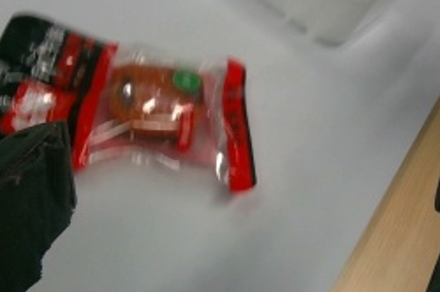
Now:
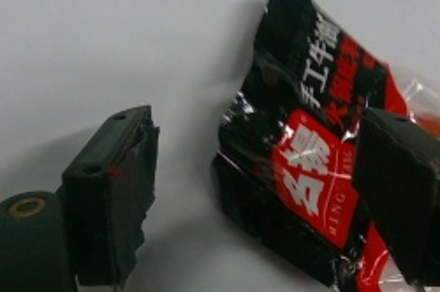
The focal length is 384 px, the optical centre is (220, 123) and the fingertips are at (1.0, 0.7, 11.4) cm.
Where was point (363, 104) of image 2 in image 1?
[84, 69]
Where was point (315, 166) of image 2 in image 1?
[41, 110]
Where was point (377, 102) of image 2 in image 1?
[90, 69]
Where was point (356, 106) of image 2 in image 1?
[78, 71]
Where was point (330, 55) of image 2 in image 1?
[55, 48]
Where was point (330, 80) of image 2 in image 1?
[57, 60]
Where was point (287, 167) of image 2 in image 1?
[19, 117]
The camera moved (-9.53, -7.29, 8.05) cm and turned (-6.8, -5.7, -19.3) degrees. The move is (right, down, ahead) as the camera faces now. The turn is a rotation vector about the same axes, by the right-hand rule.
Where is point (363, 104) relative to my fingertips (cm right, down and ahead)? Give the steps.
In image 1: (84, 69)
Lens distortion: small
With the camera's turn undone = (84, 69) rotated by (6.8, 5.7, 19.3) degrees = (154, -12)
Disparity in x = 154 - 363 = -209 px
Pixels from centre = 154 - 220 = -66 px
Depth = (focal length * move right - pixels from centre * move ahead) / disparity = (384 * (-9.53) - (-66) * 8.05) / (-209) = (-3659.52 - (-531.3)) / (-209) = -3128.22 / (-209) = 15.0 cm
Right of the camera = (x - centre x) * depth / focal length = (363 - 220) * 15.0 / 384 = 5.6 cm
Down from the camera = (y - centre y) * depth / focal length = (104 - 123) * 15.0 / 384 = -0.7 cm
From the fingertips = (right, down, depth) - fingertips = (5.6, -0.7, 15.0) - (1.0, 0.7, 11.4) = (4.6, -1.4, 3.6) cm
Would closing now pinch that exact spot? no
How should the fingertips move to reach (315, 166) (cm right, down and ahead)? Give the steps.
In image 1: (41, 110)
Lens distortion: small
With the camera's turn undone = (41, 110) rotated by (6.8, 5.7, 19.3) degrees = (103, 15)
Disparity in x = 103 - 315 = -212 px
Pixels from centre = 103 - 220 = -117 px
Depth = (focal length * move right - pixels from centre * move ahead) / disparity = (384 * (-9.53) - (-117) * 8.05) / (-212) = (-3659.52 - (-941.85)) / (-212) = -2717.67 / (-212) = 12.8 cm
Right of the camera = (x - centre x) * depth / focal length = (315 - 220) * 12.8 / 384 = 3.2 cm
Down from the camera = (y - centre y) * depth / focal length = (166 - 123) * 12.8 / 384 = 1.4 cm
From the fingertips = (right, down, depth) - fingertips = (3.2, 1.4, 12.8) - (1.0, 0.7, 11.4) = (2.2, 0.7, 1.4) cm
Would closing now pinch that exact spot? maybe
